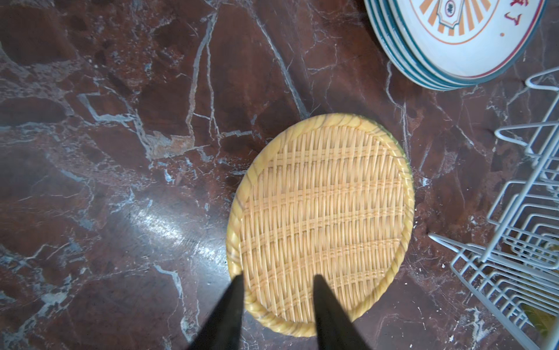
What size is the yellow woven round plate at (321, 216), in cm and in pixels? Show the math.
Physical size ≈ 17.7 cm
Opposite edges: (284, 333), (356, 115)
Apparent size = √((356 − 284)² + (333 − 115)²) = 230 px
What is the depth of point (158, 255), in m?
0.162
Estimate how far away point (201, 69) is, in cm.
15.0
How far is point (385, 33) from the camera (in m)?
0.156
